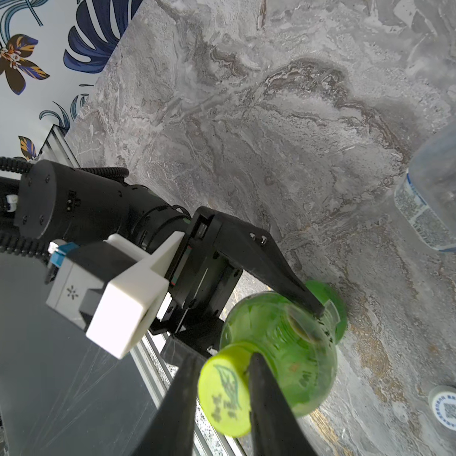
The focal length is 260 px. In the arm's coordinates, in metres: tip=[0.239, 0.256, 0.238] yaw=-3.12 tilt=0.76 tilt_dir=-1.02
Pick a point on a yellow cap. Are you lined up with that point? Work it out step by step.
Yellow cap: at (224, 395)
Going straight down, the gripper lands at: (233, 363)
Offset right in the image ≈ -0.004 m
Offset up in the image ≈ -0.011 m
Image right, in the arm's axes = (cos(yaw), sin(yaw)) = (cos(-3.12), sin(-3.12)) = (-1.000, -0.022)
Image up, in the arm's axes = (-sin(yaw), cos(yaw)) = (0.022, -1.000)
Move = offset right · image right + offset up · image up = -0.004 · (-1.000, -0.022) + (-0.011) · (0.022, -1.000) = (0.004, 0.011) m
Goal = tip + move = (0.239, 0.256) + (0.004, 0.011) = (0.243, 0.267) m
Length of the move = √(0.004² + 0.011²) = 0.012 m
Lined up (within 0.02 m)? 0.012 < 0.02, so yes
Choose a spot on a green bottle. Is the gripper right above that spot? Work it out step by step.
Green bottle: at (269, 326)
Going straight down, the gripper lands at: (233, 363)
Offset right in the image ≈ 0.005 m
Offset up in the image ≈ 0.008 m
Image right, in the arm's axes = (cos(yaw), sin(yaw)) = (cos(-3.12), sin(-3.12)) = (-1.000, -0.022)
Image up, in the arm's axes = (-sin(yaw), cos(yaw)) = (0.022, -1.000)
Move = offset right · image right + offset up · image up = 0.005 · (-1.000, -0.022) + 0.008 · (0.022, -1.000) = (-0.005, -0.008) m
Goal = tip + move = (0.239, 0.256) + (-0.005, -0.008) = (0.234, 0.248) m
Length of the move = √((-0.005)² + (-0.008)²) = 0.009 m
Lined up (within 0.02 m)? 0.009 < 0.02, so yes
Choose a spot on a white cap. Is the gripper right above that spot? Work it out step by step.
White cap: at (452, 409)
Going straight down, the gripper lands at: (233, 363)
Offset right in the image ≈ 0.117 m
Offset up in the image ≈ -0.076 m
Image right, in the arm's axes = (cos(yaw), sin(yaw)) = (cos(-3.12), sin(-3.12)) = (-1.000, -0.022)
Image up, in the arm's axes = (-sin(yaw), cos(yaw)) = (0.022, -1.000)
Move = offset right · image right + offset up · image up = 0.117 · (-1.000, -0.022) + (-0.076) · (0.022, -1.000) = (-0.119, 0.073) m
Goal = tip + move = (0.239, 0.256) + (-0.119, 0.073) = (0.120, 0.329) m
Length of the move = √((-0.119)² + 0.073²) = 0.140 m
Lined up (within 0.02 m)? 0.140 ≥ 0.02, so no
